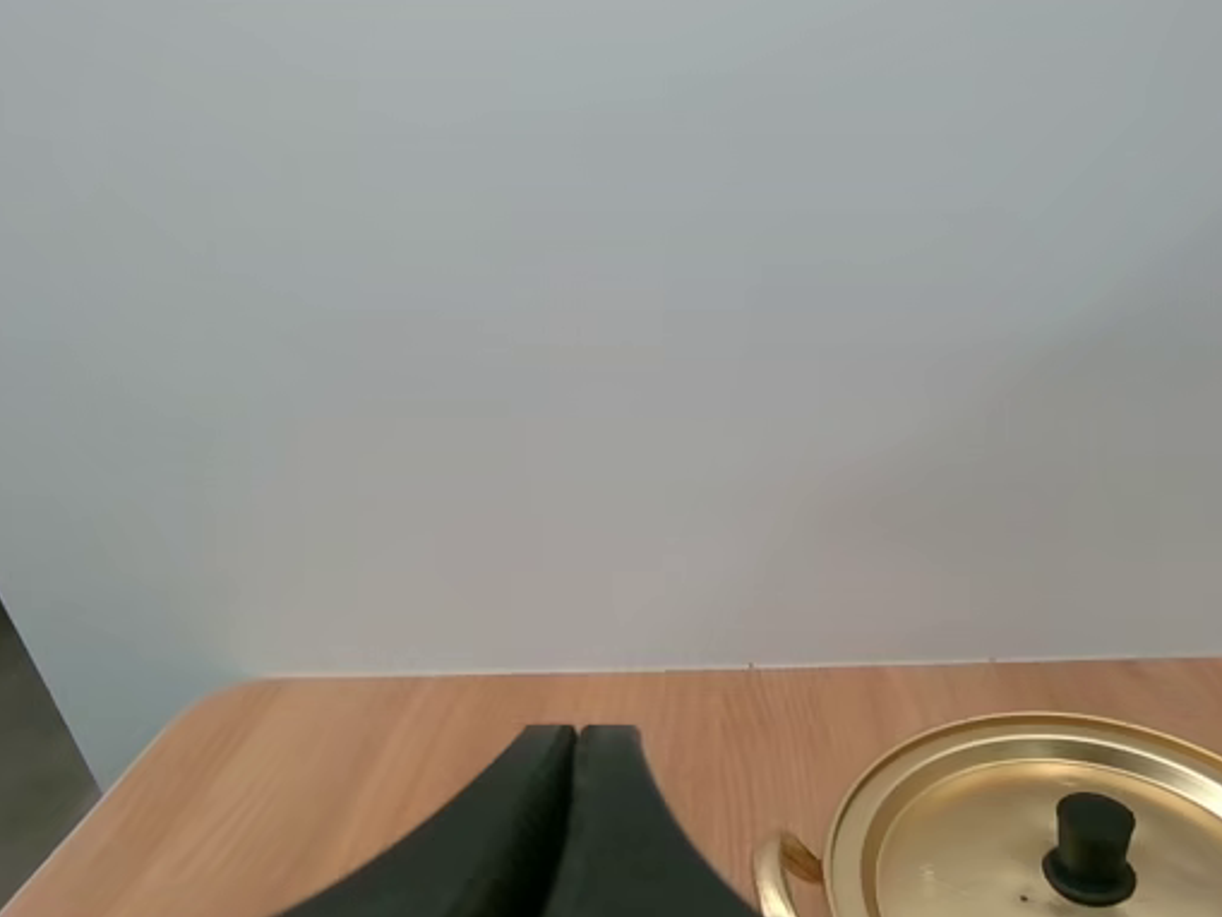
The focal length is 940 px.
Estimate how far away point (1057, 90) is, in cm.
39.9
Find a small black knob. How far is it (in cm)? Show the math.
Pixel: (1088, 870)
Opposite edges: (1088, 793), (1088, 903)
Apparent span = 903 - 793 = 110 px
Physical span: about 3.3 cm
Depth = focal length * physical span / apparent span = 940 * 3.3 / 110 = 28.2 cm
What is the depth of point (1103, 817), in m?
0.289
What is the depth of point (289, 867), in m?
0.433
